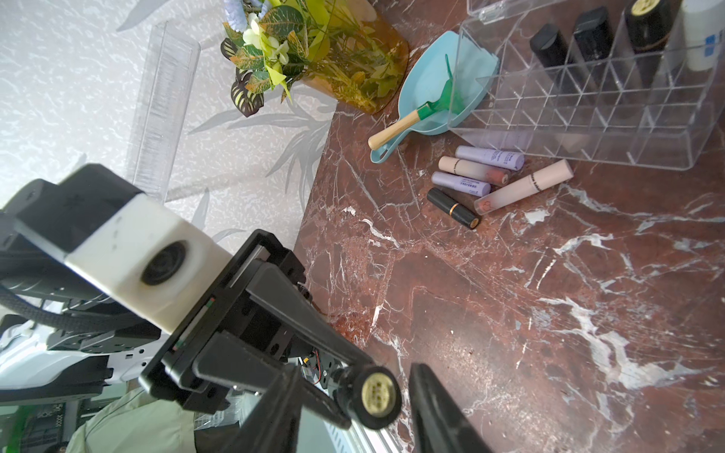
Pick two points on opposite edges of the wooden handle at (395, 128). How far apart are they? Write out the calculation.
True span: about 8.6 cm
Opposite edges: (369, 145), (418, 115)
Span in pixels = sqrt((418 - 369)^2 + (145 - 115)^2) = 57 px
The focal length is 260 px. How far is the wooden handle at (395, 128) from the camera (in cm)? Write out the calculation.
Depth = focal length * true span / span in pixels = 260 * 8.6 / 57 = 39.2 cm
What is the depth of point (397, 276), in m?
0.411
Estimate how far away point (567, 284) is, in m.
0.238
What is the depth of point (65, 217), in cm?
8.3
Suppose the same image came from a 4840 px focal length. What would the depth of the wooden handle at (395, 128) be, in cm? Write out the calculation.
Depth = focal length * true span / span in pixels = 4840 * 8.6 / 57 = 730.2 cm
